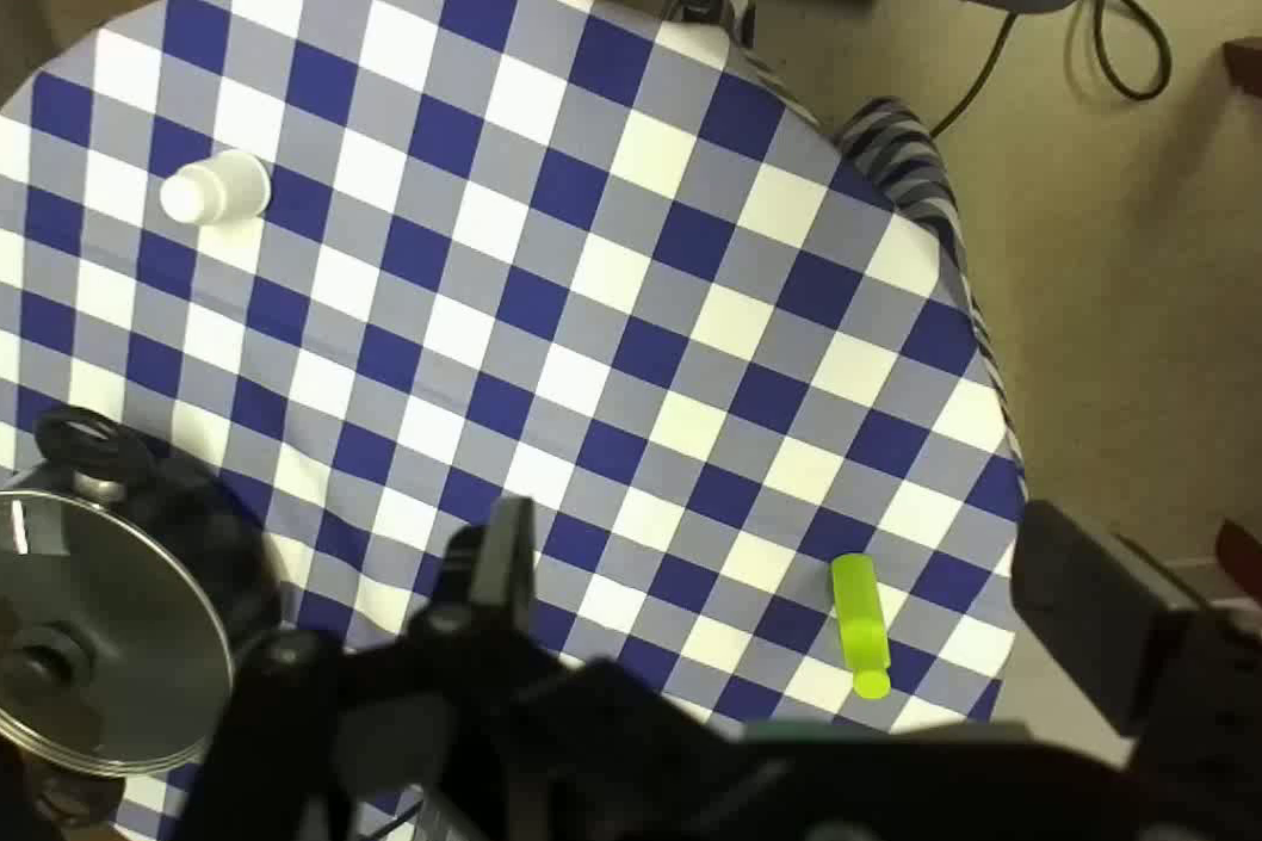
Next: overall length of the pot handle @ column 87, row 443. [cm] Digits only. 7.8
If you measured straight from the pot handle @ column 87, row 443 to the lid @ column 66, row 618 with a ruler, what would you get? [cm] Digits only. 13.3
